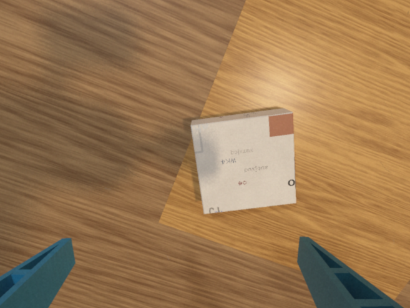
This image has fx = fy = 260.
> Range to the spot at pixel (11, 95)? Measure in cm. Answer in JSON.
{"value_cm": 23.2}
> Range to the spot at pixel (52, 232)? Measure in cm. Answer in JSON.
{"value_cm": 27.3}
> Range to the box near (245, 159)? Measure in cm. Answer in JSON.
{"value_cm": 22.2}
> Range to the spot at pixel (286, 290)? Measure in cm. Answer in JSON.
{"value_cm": 29.6}
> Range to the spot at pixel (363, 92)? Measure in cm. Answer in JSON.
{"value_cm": 23.2}
